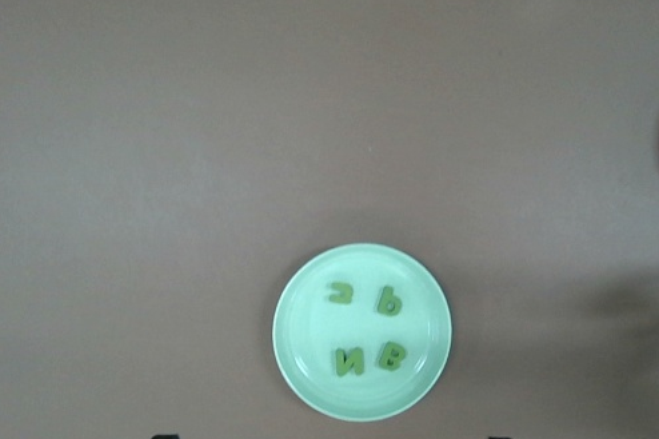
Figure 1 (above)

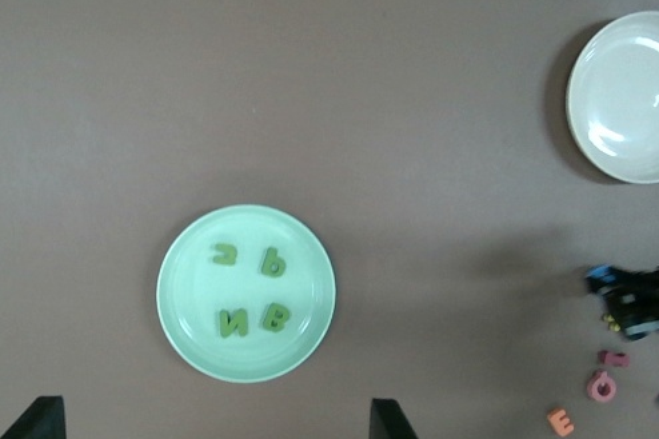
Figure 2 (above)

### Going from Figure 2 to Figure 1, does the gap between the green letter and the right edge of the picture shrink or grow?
shrink

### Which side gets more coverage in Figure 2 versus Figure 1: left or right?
right

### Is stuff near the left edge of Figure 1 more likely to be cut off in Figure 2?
yes

